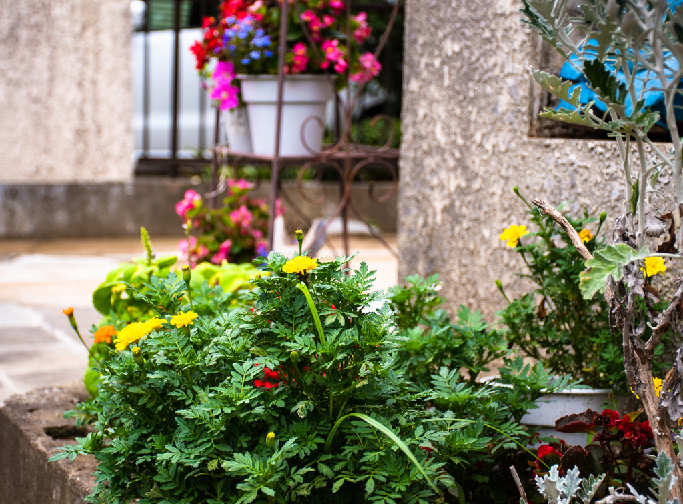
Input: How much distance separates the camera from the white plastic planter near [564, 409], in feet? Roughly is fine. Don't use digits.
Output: five feet
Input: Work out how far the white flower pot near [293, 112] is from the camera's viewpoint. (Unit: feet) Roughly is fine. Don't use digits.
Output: eight feet
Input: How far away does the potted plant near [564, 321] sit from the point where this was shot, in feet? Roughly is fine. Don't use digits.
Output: five feet
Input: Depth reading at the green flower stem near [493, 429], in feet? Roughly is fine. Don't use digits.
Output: four feet
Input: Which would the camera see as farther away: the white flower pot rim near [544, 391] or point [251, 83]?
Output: point [251, 83]
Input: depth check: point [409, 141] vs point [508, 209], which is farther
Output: point [409, 141]
